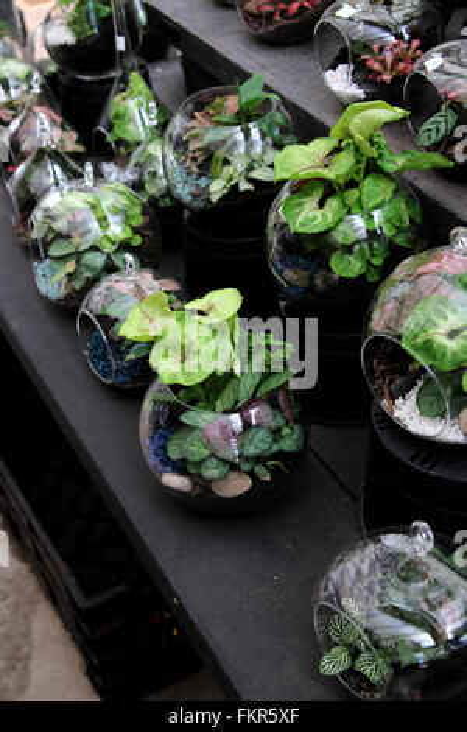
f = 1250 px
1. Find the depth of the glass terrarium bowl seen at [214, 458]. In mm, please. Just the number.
1214
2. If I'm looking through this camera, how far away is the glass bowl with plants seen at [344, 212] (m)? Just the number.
1.216
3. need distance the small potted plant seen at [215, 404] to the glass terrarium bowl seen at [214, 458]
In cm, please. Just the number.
5.3
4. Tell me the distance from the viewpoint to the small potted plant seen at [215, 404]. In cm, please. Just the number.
121.7
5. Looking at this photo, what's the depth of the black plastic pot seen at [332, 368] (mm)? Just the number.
1359
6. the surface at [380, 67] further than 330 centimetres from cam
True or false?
False.
